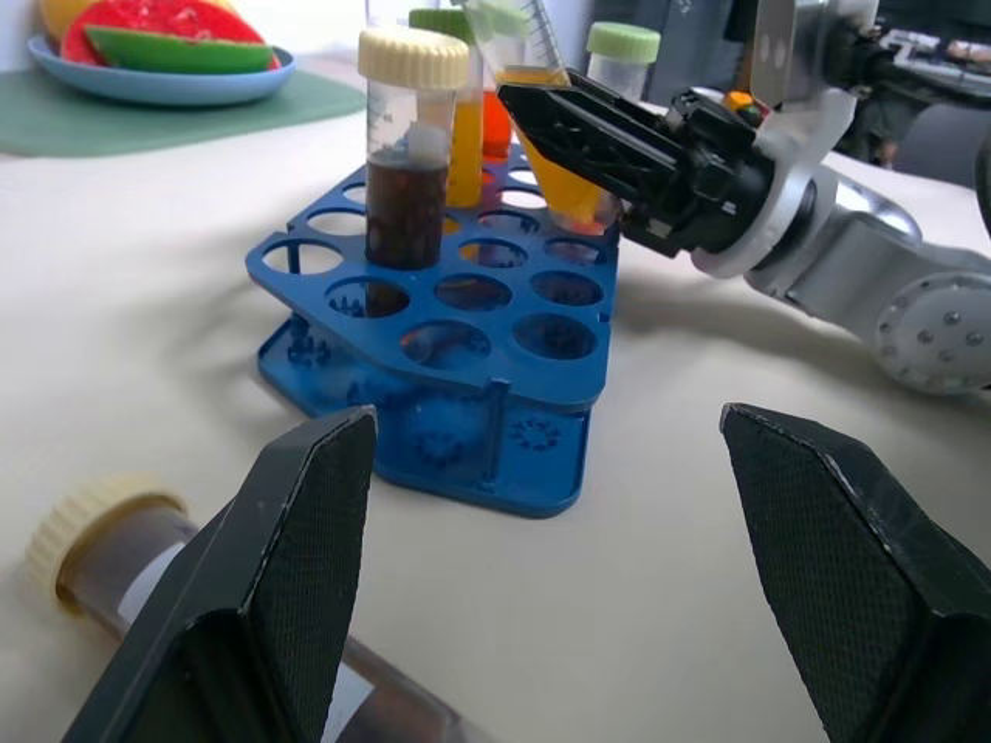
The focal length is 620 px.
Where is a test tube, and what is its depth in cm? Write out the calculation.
Location: (624, 50)
Opposite edges: (588, 47), (649, 67)
Size in the image = √((649 − 588)² + (67 − 47)²) = 64 px
True size ≈ 3.2 cm
Depth = focal length × true size ÷ size in the image = 620 × 3.2 ÷ 64 = 31.0 cm
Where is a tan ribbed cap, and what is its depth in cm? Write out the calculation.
Location: (397, 54)
Opposite edges: (359, 50), (468, 66)
Size in the image = √((468 − 359)² + (66 − 50)²) = 110 px
True size ≈ 3.3 cm
Depth = focal length × true size ÷ size in the image = 620 × 3.3 ÷ 110 = 18.6 cm
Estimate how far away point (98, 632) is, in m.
0.148
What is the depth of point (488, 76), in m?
0.253
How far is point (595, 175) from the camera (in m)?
0.249
